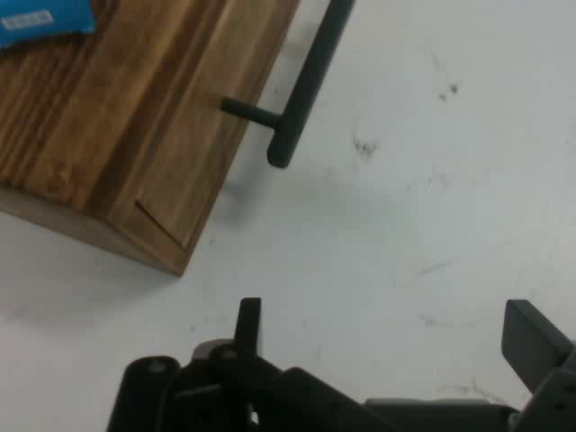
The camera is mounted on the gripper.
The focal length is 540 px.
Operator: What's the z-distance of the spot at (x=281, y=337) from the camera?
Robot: Along the camera's viewing axis, the spot at (x=281, y=337) is 38.9cm out.
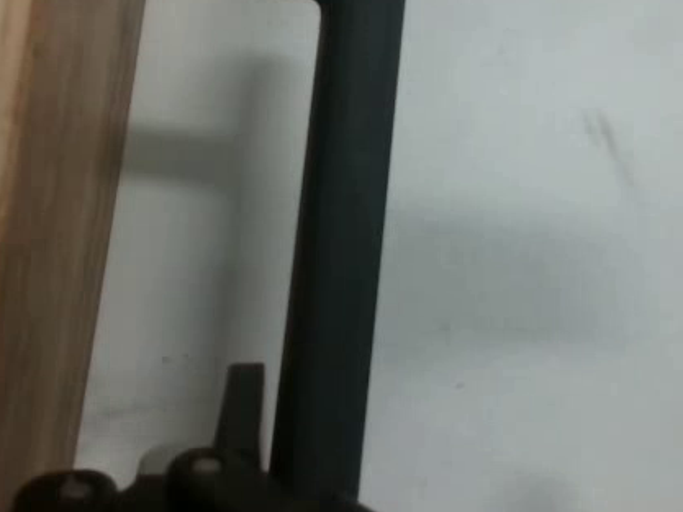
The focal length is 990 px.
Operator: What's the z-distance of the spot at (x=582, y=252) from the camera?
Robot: Along the camera's viewing axis, the spot at (x=582, y=252) is 26.9cm out.
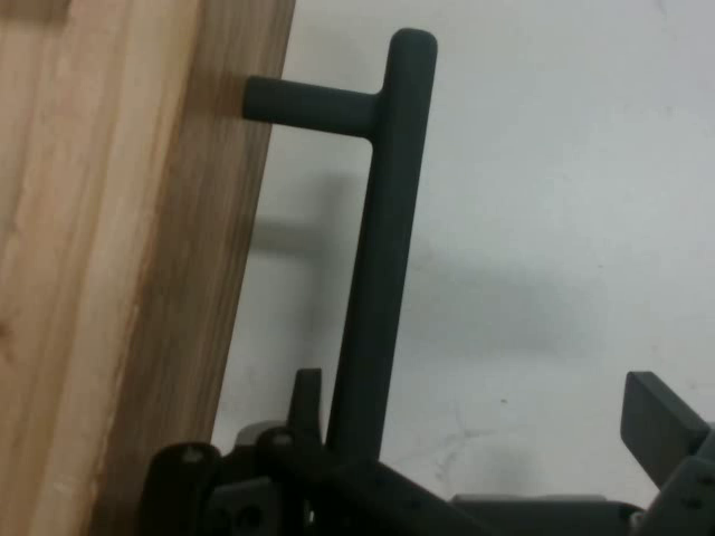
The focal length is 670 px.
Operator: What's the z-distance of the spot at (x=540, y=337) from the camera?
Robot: Along the camera's viewing axis, the spot at (x=540, y=337) is 26.6cm out.
